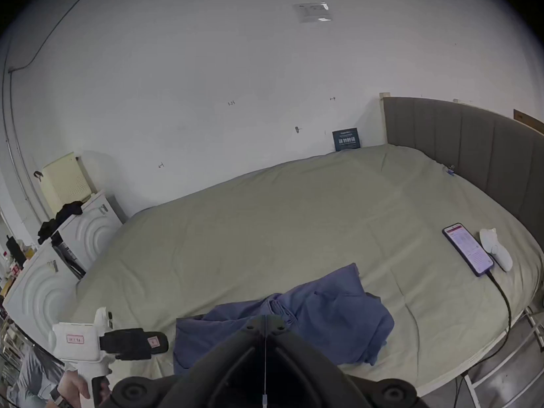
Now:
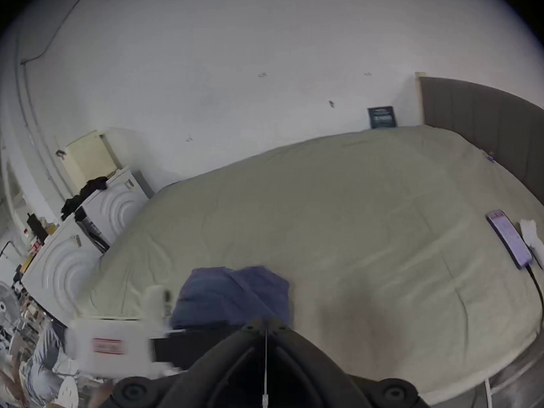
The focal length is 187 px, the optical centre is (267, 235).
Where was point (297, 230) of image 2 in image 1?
[257, 258]
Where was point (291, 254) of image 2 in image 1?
[252, 281]
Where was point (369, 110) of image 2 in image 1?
[334, 133]
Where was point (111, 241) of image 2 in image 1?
[87, 267]
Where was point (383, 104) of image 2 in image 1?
[347, 126]
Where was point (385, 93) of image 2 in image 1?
[349, 116]
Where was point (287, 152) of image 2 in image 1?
[253, 179]
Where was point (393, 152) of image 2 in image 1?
[353, 175]
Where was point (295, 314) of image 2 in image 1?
hidden
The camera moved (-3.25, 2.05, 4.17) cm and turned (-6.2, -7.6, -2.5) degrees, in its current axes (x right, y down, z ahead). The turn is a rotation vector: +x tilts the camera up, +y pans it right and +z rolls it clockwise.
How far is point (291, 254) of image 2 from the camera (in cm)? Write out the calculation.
In image 1: (252, 281)
Lens distortion: small
Without the rotation = (252, 281) rotated by (6.2, 7.6, 2.5) degrees = (275, 260)
Disparity in x = 275 - 291 = -16 px
Pixels from centre = 275 - 267 = 8 px
Depth = (focal length · move right - pixels from centre · move ahead) / disparity = (187 · (-3.25) - 8 · 4.17) / (-16) = (-607.75 - 33.36) / (-16) = -641.11 / (-16) = 40.1 cm
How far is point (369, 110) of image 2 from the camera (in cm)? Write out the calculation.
In image 1: (334, 133)
Lens distortion: too large to triangulate
Depth ≈ 86.1 cm
